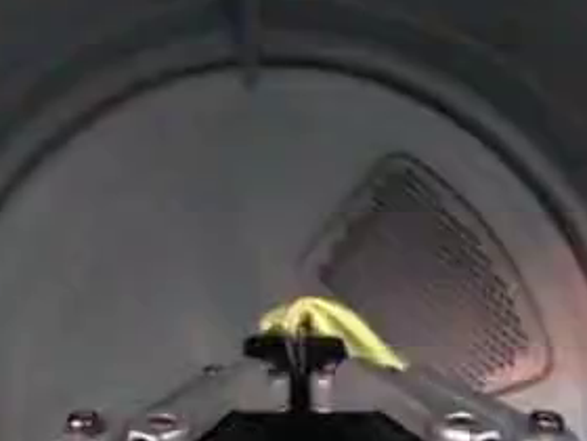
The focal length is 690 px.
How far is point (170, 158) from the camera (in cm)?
63.3
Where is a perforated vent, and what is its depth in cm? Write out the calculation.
Location: (416, 263)
Endpoints: (349, 201), (541, 373)
Size in the image = sqrt((541 - 349)^2 + (373 - 201)^2) = 258 px
True size: about 22.4 cm
Distance = focal length * true size / size in the image = 690 * 22.4 / 258 = 59.9 cm
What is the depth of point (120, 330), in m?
0.63
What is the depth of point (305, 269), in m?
0.65
